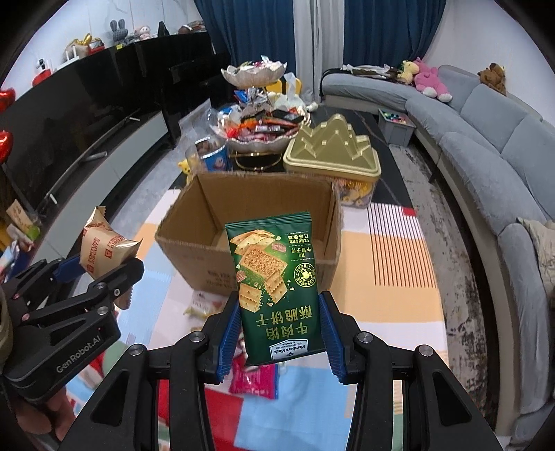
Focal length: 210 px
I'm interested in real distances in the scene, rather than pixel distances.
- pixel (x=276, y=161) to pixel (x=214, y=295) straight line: 41.6 cm.
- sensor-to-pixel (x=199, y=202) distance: 35.0 cm.
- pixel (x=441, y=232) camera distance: 88.7 cm.
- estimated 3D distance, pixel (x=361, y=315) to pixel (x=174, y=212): 33.5 cm.
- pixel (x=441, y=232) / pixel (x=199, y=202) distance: 111.8 cm.
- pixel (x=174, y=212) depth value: 28.5 cm.
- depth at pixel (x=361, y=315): 32.0 cm.
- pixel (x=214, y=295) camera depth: 35.2 cm.
